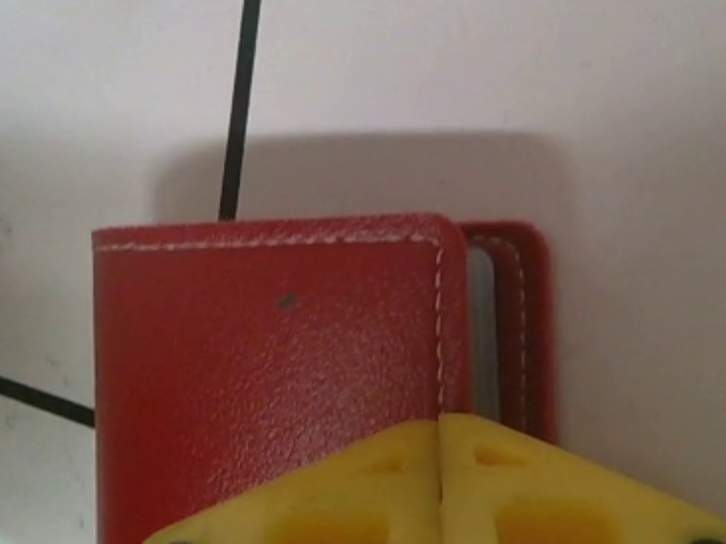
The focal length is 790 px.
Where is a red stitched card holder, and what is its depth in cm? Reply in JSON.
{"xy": [260, 344], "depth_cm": 10.8}
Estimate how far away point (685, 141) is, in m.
0.106
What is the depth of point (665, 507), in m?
0.069
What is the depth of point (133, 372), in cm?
11.7
